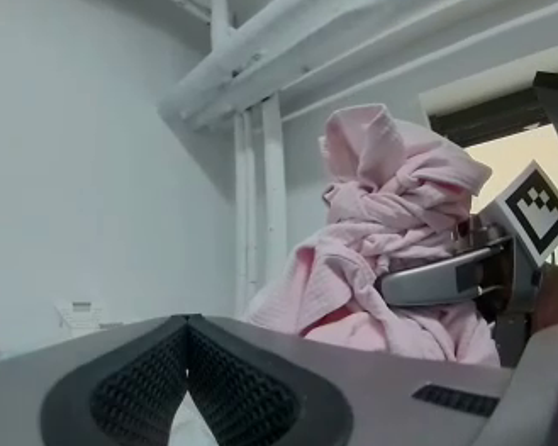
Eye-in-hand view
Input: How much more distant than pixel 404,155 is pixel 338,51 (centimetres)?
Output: 66.5 centimeters
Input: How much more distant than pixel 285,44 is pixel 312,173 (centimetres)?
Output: 33.5 centimeters
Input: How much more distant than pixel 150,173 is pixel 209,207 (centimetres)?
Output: 28.1 centimeters
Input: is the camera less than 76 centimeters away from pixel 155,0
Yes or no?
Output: no
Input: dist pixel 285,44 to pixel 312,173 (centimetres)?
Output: 55.8 centimeters
